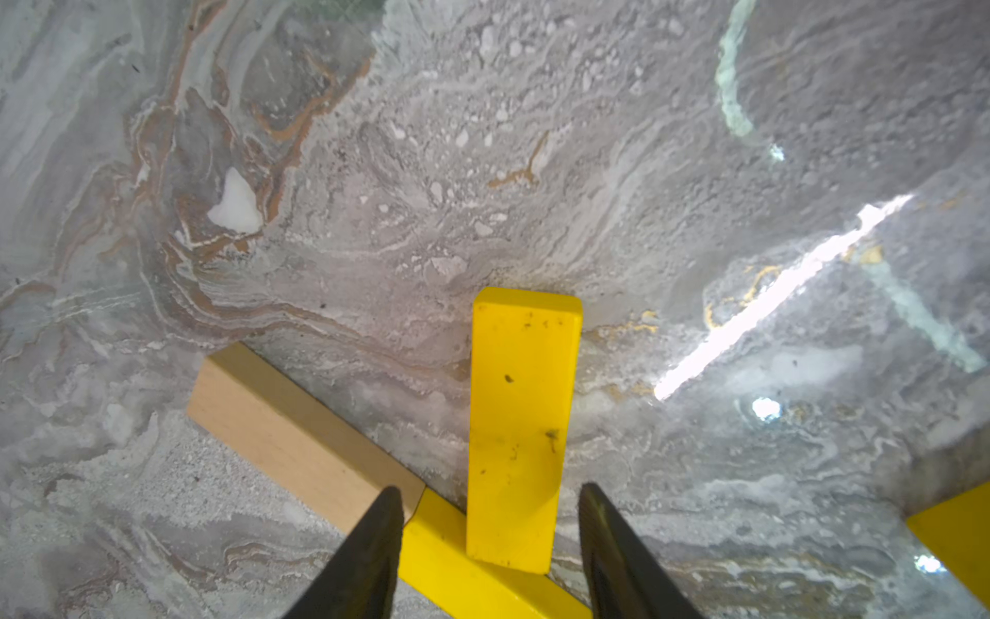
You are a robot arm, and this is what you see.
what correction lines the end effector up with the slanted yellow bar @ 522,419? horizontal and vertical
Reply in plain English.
Shift 0.9 centimetres right and 1.4 centimetres up.
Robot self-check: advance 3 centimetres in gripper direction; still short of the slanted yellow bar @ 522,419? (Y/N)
N.
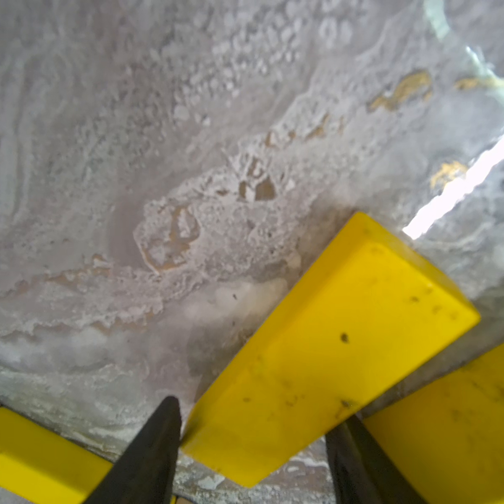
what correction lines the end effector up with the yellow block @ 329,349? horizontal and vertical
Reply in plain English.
Shift 1.7 centimetres right and 3.9 centimetres up.
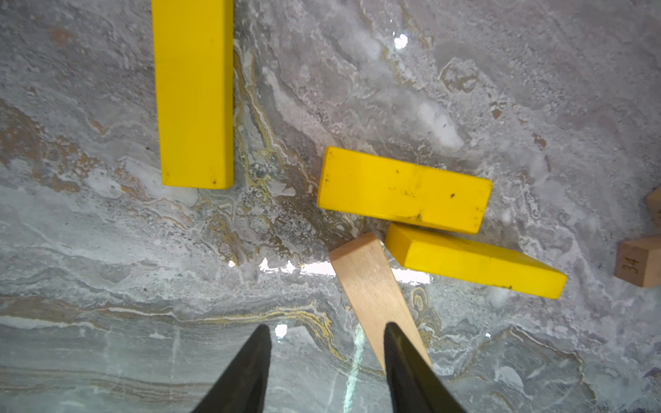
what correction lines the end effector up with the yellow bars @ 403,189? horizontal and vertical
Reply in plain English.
Shift 3.9 centimetres right and 4.0 centimetres up.
